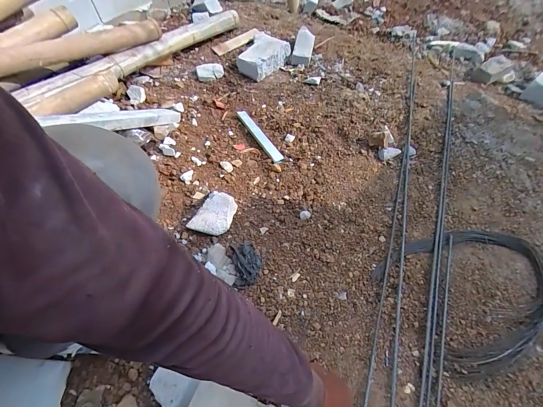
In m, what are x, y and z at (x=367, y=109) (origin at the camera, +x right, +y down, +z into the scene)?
(0.338, -0.330, 0.911)

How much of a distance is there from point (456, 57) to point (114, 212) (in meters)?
1.502

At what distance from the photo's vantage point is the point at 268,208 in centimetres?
71.8

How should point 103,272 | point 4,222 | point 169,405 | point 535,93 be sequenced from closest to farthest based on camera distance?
point 4,222 → point 103,272 → point 169,405 → point 535,93

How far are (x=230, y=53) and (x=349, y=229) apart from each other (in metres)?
0.948

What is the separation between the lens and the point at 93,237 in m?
0.158

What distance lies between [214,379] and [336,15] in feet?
4.932

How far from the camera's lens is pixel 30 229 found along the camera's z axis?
0.446ft

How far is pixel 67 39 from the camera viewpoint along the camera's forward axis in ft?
2.649

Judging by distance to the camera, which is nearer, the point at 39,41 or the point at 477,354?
the point at 477,354

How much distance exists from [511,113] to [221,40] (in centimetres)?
122.5

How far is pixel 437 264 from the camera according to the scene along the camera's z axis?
0.633m

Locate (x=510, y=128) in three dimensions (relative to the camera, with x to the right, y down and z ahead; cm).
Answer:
(82.5, -25.8, 89.4)

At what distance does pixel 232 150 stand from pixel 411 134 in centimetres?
58.9

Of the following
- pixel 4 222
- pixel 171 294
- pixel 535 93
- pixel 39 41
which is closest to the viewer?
pixel 4 222

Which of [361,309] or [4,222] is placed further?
[361,309]

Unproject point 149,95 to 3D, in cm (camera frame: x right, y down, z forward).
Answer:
(-46.1, -40.8, 98.0)

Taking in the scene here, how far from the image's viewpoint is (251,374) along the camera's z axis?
10.25 inches

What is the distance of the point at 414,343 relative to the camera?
0.542 m

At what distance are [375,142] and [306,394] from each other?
70.4cm

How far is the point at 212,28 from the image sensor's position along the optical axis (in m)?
1.127

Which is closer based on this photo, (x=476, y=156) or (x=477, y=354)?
(x=477, y=354)

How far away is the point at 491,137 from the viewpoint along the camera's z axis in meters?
0.865
